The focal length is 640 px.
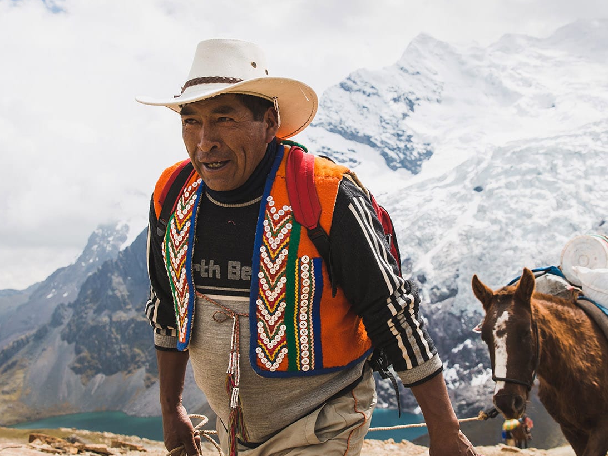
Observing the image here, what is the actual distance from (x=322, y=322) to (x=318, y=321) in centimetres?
2

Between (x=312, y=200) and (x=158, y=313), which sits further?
(x=158, y=313)

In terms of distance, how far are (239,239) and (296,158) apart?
1.38 feet

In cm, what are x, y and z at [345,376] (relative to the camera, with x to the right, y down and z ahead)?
(18, 61, 269)

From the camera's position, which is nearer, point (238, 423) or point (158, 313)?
point (238, 423)

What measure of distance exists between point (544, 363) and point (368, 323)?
3208 mm

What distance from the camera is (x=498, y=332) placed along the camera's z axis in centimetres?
497

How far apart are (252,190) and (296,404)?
0.90 meters

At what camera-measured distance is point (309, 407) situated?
2.64 m

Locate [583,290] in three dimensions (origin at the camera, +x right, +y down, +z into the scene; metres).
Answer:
(2.77, 0.62, 6.21)

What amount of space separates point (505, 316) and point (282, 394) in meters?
2.87

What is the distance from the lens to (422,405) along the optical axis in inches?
99.2

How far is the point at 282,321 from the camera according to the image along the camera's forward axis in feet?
8.53

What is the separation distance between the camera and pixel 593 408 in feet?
17.4

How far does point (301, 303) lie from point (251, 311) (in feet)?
0.72

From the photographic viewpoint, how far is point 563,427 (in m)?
5.61

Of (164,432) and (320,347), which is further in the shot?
(164,432)

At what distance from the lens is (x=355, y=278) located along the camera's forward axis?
2.49m

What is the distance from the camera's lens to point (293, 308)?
8.50 ft

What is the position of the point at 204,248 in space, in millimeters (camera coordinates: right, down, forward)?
(-429, 88, 2840)

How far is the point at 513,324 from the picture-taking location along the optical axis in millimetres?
4948
